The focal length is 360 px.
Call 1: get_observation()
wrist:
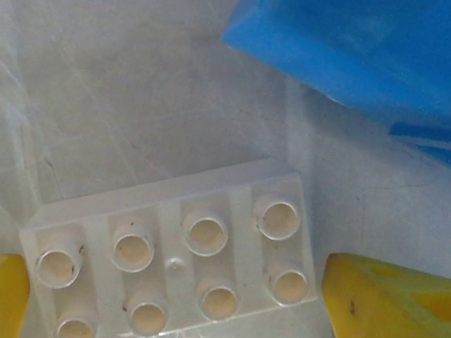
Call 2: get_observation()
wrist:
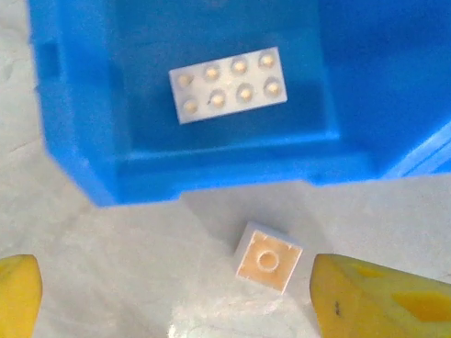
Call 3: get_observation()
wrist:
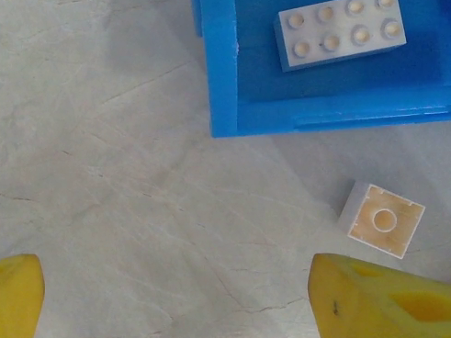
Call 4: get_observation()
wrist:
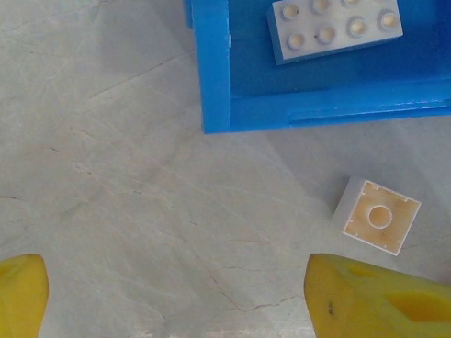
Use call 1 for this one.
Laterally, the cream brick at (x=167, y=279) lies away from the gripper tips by 2 millimetres to the left.
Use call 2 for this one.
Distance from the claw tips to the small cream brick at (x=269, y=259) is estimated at 144 millimetres.
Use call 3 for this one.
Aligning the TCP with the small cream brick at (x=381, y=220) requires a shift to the right.
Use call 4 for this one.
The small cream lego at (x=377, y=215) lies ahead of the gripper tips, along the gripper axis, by 87 millimetres.
